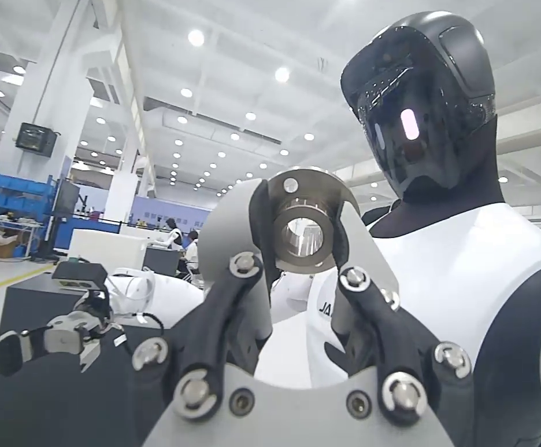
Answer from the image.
What's nearer the camera in this picture, the point at (x=450, y=413) or the point at (x=73, y=129)?
Answer:
point at (x=450, y=413)
What's nearer the camera in this picture, the monitor @ (x=34, y=138) or the point at (x=506, y=394)?
Answer:
point at (x=506, y=394)
What's nearer the camera in this picture, the point at (x=17, y=146) or the point at (x=202, y=114)?
Answer:
point at (x=17, y=146)
What's nearer the camera in this picture, the point at (x=308, y=117) or the point at (x=163, y=159)?
Answer:
point at (x=308, y=117)
I'd like to know the distance between the monitor @ (x=34, y=138) and the point at (x=163, y=159). Use m. Digits only.
Answer:
3.18
Judging from the image, how far is the point at (x=73, y=129) from the point at (x=506, y=394) (m)? Digits only.
Answer:
7.82
Give the 3D distance separating the point at (x=450, y=413) and the point at (x=202, y=114). Use m. Digits only.
Answer:
8.65
